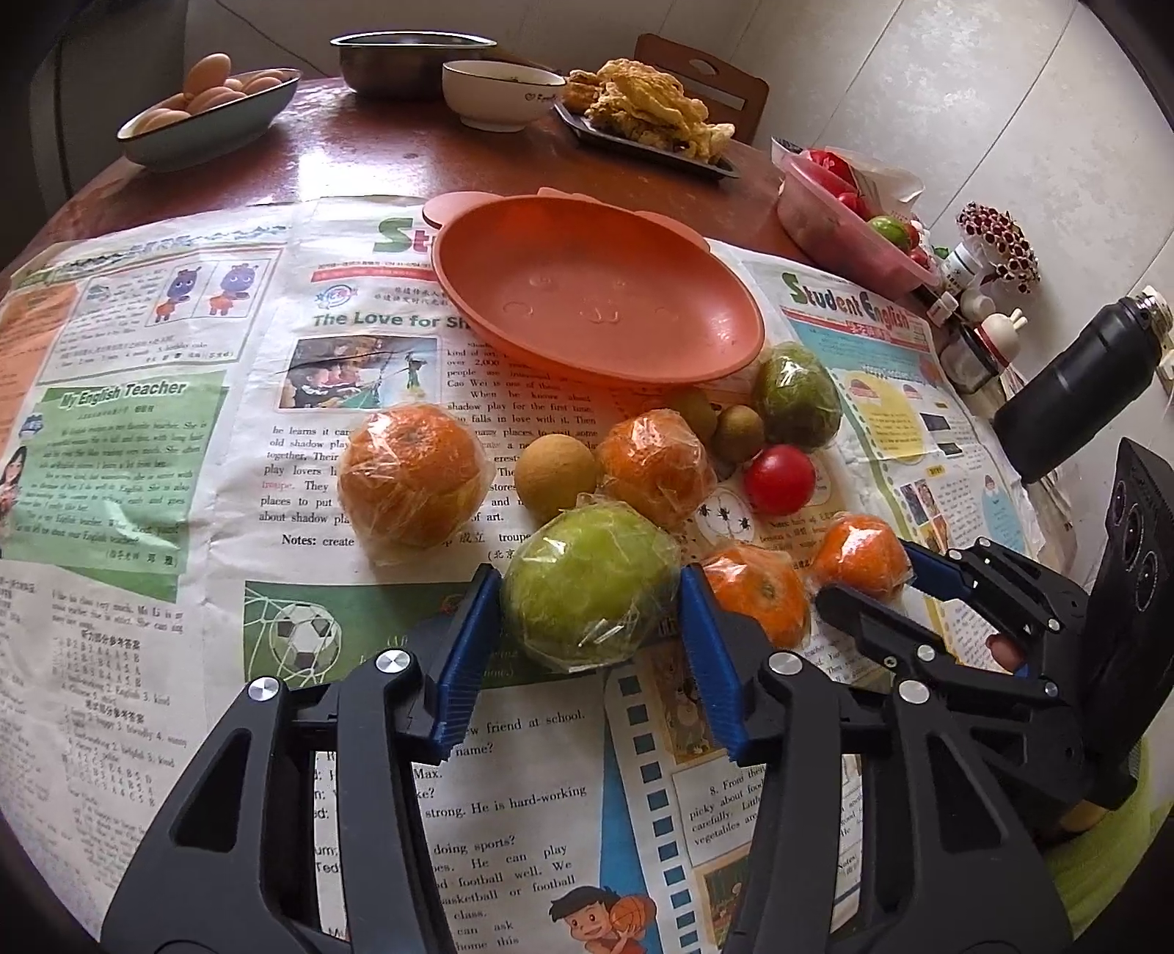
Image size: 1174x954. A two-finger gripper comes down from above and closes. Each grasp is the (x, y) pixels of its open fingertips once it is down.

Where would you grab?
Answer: [[310, 508], [525, 495]]

